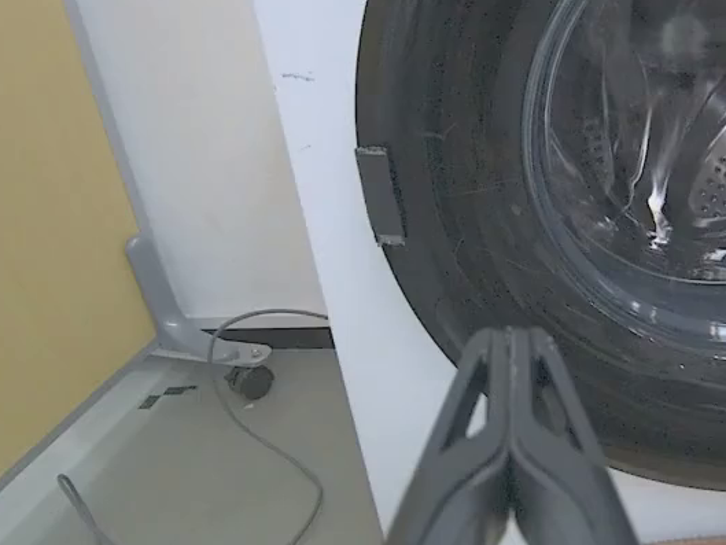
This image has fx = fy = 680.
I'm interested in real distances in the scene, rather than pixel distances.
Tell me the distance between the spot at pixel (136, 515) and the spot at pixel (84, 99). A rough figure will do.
The distance is about 23 in.
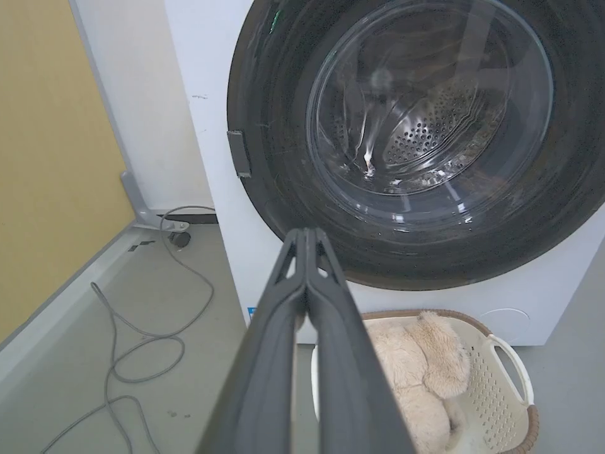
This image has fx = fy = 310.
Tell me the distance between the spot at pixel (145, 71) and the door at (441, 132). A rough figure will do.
The distance is about 35 in.
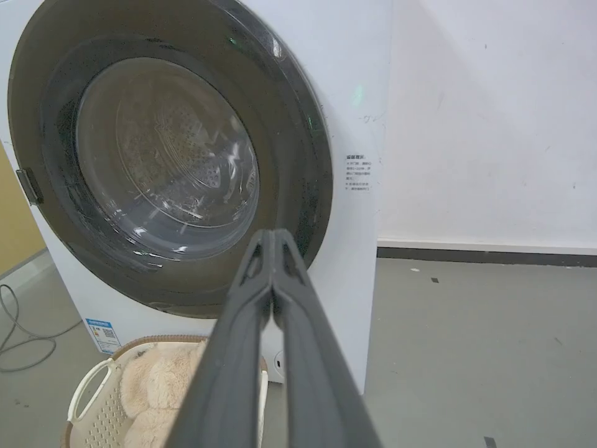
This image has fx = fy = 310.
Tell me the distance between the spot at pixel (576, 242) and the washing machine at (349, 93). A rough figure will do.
The distance is about 38 in.
